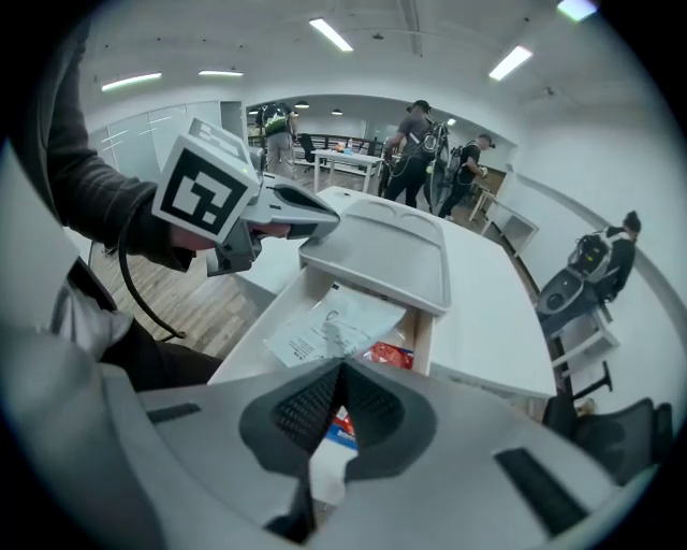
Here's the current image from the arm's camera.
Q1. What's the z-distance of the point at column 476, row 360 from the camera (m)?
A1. 0.19 m

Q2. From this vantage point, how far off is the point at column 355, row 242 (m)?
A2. 0.23 m

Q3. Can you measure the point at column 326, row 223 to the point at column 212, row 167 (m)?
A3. 0.13 m

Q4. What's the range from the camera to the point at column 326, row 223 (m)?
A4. 0.19 m

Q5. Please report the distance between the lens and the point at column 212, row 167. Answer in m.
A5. 0.07 m

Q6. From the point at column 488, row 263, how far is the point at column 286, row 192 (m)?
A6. 0.57 m

